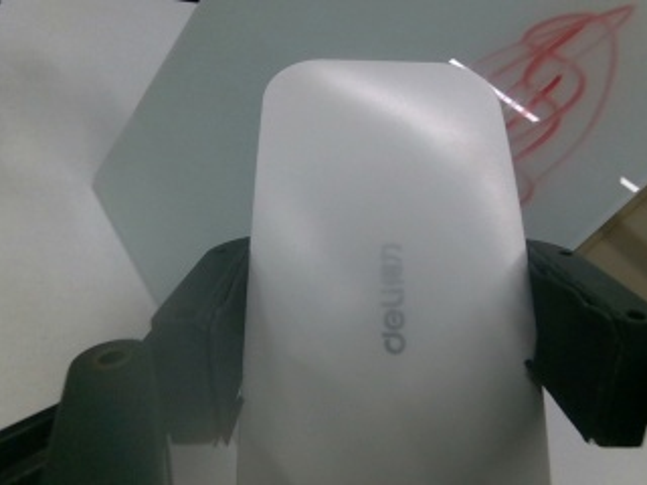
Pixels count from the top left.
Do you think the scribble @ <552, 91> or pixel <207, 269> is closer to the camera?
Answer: Pixel <207, 269>.
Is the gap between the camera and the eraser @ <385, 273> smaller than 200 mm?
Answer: Yes.
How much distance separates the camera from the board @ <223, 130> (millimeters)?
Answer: 216 mm.
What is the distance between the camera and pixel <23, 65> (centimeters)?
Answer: 33.6 cm.
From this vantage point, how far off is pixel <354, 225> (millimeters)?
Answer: 87 mm.
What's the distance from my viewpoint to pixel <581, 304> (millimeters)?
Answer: 71 mm.
